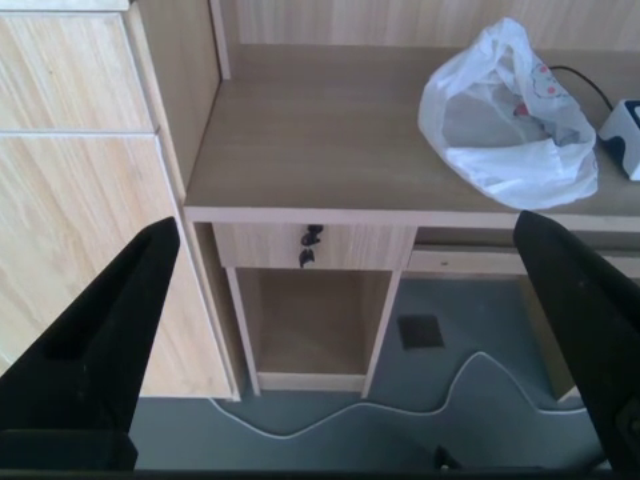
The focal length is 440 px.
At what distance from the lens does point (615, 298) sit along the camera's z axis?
0.092 m

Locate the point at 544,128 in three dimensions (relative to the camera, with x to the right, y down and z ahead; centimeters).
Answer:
(34.8, -17.2, 68.7)

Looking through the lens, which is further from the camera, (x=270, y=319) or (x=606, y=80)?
(x=270, y=319)

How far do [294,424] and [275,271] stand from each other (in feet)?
1.290

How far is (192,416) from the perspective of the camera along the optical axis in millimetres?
1039

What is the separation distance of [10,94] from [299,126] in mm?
383

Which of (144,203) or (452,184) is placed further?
(452,184)

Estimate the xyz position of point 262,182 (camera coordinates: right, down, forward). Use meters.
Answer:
(-0.081, -0.079, 0.605)

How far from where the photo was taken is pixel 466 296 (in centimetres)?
128.2

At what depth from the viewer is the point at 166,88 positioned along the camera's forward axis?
19.14 inches

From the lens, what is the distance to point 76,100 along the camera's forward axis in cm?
45.1

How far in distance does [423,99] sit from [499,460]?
2.798 feet

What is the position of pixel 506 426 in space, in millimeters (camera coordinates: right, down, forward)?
(455, 457, 1064)

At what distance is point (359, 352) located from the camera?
1.051m

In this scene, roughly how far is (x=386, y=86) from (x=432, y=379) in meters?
0.745

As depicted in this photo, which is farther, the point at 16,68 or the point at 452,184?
the point at 452,184

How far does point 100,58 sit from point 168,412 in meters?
0.879

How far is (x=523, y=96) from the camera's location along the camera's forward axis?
0.724 meters

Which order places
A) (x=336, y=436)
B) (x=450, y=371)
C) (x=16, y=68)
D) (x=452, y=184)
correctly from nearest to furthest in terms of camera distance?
(x=16, y=68)
(x=452, y=184)
(x=336, y=436)
(x=450, y=371)

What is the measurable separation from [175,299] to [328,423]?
0.549 m

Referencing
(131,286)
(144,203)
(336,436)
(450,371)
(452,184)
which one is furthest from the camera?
(450,371)

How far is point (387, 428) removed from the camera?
41.16 inches

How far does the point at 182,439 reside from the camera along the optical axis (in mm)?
1005
